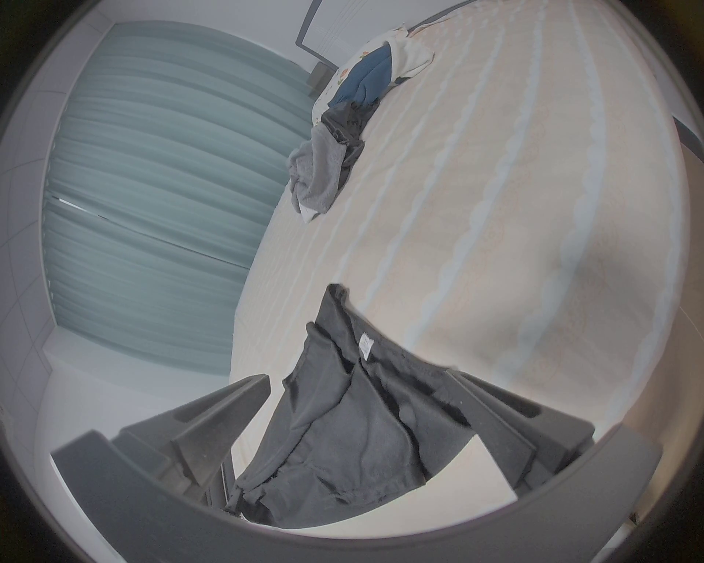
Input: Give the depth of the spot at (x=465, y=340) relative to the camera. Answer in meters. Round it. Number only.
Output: 0.12
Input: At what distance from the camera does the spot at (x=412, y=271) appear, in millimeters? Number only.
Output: 176
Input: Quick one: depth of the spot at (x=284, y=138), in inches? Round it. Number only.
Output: 46
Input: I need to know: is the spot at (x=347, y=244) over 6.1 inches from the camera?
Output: Yep.
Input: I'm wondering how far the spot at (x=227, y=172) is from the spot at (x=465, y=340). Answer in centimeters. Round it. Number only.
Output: 166
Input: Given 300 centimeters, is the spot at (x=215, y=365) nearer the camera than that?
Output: Yep.
